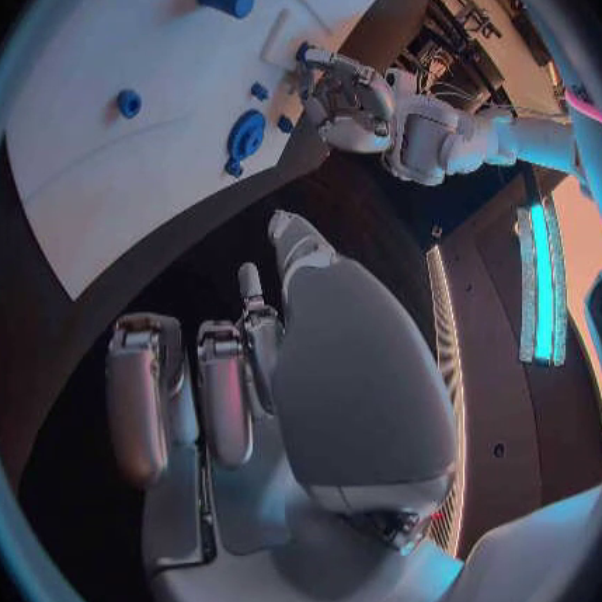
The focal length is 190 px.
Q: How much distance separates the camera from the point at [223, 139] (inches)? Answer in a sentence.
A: The point at [223, 139] has a depth from the camera of 7.4 inches.
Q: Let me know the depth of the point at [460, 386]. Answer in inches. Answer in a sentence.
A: In camera coordinates, the point at [460, 386] has a depth of 43.2 inches.
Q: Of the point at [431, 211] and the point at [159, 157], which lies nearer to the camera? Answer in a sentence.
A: In the comparison between the point at [431, 211] and the point at [159, 157], the closer to the camera is the point at [159, 157].
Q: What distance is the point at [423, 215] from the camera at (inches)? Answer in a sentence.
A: The z-distance from the camera to the point at [423, 215] is 87.0 inches.
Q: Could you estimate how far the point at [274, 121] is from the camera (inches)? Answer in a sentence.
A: The point at [274, 121] sits 9.6 inches from the camera.
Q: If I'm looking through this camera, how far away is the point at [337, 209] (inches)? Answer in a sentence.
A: In this image, the depth of the point at [337, 209] is roughly 58.2 inches.
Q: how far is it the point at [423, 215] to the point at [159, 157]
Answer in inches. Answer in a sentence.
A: Between the point at [423, 215] and the point at [159, 157], the distance is 114.3 inches.
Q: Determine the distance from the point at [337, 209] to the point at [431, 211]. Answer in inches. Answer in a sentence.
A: The point at [337, 209] and the point at [431, 211] are 66.9 inches apart.
